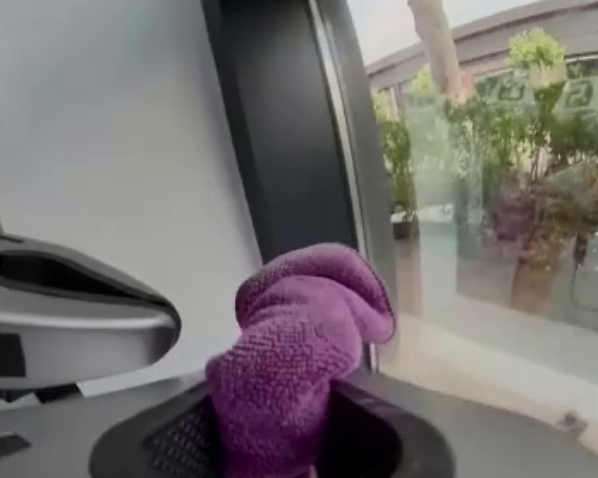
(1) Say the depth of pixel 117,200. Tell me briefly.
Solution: 218 mm.
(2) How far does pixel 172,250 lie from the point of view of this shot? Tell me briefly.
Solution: 254 mm from the camera.
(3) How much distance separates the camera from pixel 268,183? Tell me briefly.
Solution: About 249 mm from the camera.
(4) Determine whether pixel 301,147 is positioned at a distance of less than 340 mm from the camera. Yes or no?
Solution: yes
